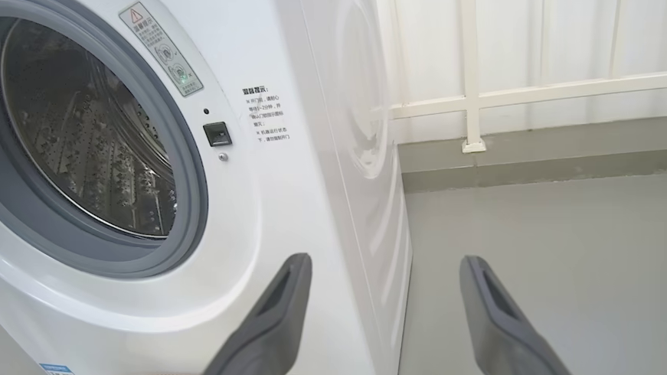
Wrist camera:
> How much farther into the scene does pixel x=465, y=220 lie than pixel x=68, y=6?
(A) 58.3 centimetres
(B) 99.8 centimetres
A
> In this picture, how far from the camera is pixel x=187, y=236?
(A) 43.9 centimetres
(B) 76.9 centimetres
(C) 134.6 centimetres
A
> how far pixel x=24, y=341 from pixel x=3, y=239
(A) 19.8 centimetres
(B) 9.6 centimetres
A
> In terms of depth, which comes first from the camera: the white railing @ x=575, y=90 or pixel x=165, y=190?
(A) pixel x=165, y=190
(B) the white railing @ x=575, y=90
A
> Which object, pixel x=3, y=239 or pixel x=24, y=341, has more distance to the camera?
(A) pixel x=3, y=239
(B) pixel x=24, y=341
B
